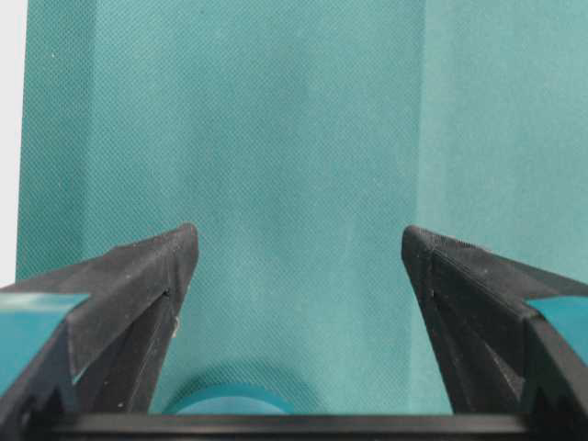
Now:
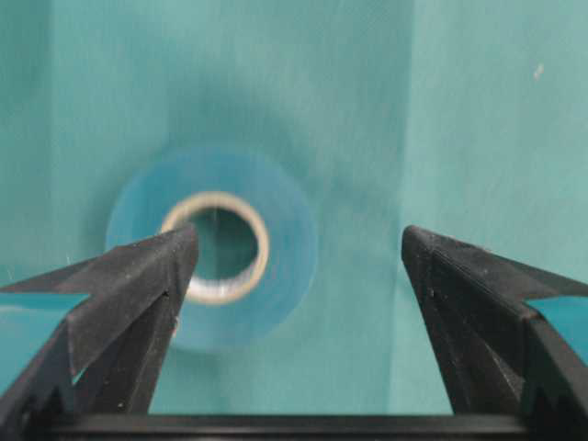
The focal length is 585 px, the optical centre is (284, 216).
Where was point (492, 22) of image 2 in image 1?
hidden
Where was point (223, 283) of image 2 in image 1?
out of view
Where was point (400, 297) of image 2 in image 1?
out of view
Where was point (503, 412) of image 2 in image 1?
on the gripper
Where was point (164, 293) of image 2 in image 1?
on the gripper
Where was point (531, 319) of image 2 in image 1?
on the gripper
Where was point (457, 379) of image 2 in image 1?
on the gripper
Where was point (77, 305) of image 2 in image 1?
on the gripper
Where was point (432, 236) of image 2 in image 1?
on the gripper
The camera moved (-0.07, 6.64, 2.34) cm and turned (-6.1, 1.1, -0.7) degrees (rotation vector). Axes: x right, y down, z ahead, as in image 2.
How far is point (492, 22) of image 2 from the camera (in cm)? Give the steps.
Same point in image 1: hidden, so can't triangulate
Depth by eye ≈ 21.7 cm
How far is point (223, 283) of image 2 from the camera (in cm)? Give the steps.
Same point in image 1: out of view, so can't triangulate
Depth by eye ≈ 21.3 cm
